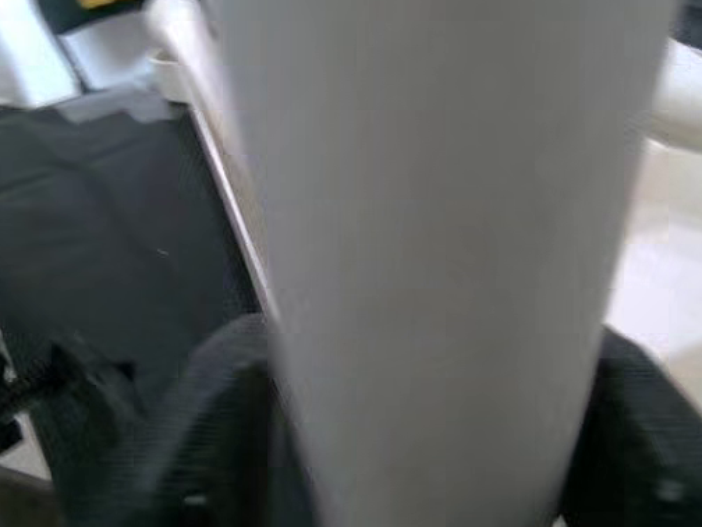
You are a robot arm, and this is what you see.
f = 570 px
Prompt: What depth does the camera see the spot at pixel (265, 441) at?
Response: 70 millimetres.

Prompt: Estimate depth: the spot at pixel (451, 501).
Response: 62 millimetres.

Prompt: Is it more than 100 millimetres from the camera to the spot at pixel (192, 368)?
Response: No.

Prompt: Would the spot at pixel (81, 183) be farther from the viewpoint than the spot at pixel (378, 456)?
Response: Yes.

